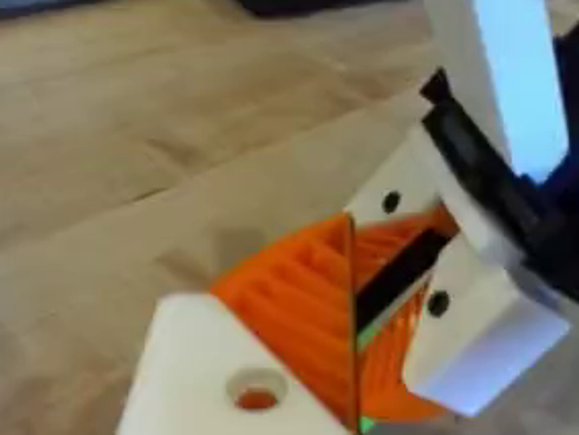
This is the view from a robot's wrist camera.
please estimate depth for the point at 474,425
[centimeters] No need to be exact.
Looks like 35 cm.
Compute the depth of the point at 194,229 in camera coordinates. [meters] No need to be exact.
Estimated at 0.42 m.
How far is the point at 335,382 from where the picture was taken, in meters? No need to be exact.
It's about 0.12 m away.
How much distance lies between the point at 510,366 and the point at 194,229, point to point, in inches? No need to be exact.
About 8 in, straight-line.
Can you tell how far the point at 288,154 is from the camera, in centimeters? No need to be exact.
Looks like 49 cm.
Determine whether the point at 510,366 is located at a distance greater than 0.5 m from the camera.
no
